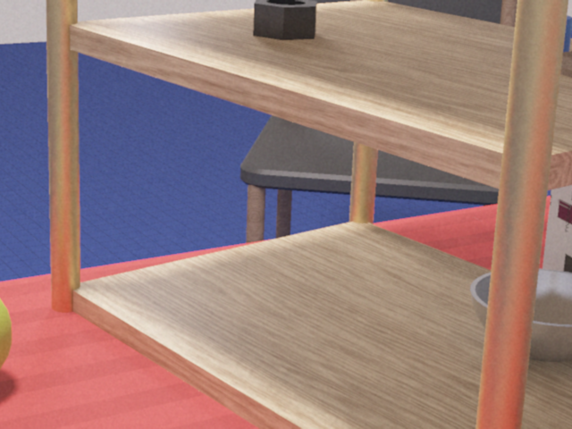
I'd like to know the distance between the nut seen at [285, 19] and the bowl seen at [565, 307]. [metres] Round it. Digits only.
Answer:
0.26
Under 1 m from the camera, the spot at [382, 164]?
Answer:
No
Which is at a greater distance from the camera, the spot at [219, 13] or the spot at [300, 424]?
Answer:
spot at [219, 13]
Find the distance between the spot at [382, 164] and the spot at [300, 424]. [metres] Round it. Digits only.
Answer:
1.28
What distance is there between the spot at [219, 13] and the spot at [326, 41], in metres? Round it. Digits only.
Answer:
0.12
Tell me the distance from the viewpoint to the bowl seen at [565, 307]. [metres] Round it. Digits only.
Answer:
0.79
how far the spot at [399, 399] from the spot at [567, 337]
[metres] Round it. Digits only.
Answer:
0.11
